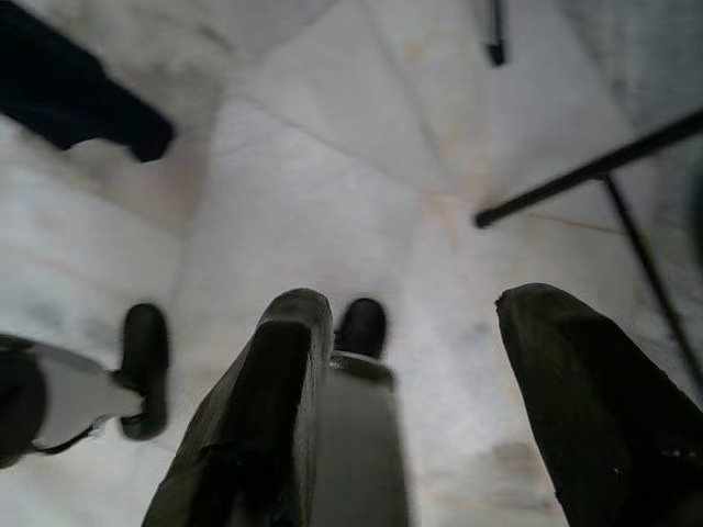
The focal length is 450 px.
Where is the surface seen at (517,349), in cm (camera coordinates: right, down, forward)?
(3.5, 1.8, 9.1)

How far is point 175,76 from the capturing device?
0.680 metres

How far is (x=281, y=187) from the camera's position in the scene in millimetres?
662

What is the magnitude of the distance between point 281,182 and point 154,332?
0.285 meters

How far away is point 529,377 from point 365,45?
665 mm

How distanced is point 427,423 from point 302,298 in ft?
2.005

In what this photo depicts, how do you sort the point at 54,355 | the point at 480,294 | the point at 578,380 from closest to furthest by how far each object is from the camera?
the point at 578,380, the point at 54,355, the point at 480,294

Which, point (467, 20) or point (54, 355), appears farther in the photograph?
point (467, 20)

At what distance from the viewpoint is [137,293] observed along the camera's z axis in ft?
2.219

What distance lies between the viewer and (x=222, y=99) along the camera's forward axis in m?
0.672

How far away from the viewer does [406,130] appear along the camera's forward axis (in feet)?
2.131

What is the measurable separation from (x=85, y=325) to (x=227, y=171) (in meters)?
0.324

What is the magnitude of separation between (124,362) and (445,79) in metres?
0.606

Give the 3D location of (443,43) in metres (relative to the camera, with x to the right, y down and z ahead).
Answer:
(0.138, -0.318, 0.647)

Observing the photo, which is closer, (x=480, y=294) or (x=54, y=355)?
(x=54, y=355)

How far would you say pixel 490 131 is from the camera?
63.9cm

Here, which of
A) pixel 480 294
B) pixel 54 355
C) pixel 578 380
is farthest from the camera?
pixel 480 294

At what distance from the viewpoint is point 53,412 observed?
397 millimetres

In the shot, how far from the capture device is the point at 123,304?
0.678 metres

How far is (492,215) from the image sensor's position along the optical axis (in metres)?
0.606

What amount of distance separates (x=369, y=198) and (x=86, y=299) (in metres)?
0.461

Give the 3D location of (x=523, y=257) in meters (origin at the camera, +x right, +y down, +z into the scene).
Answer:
(0.249, -0.004, 0.632)

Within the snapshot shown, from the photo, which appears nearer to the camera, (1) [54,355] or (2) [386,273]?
(1) [54,355]
